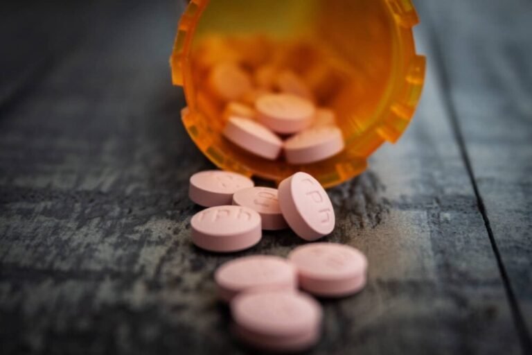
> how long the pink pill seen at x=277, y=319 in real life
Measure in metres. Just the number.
0.010
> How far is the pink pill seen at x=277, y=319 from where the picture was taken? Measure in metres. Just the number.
0.100
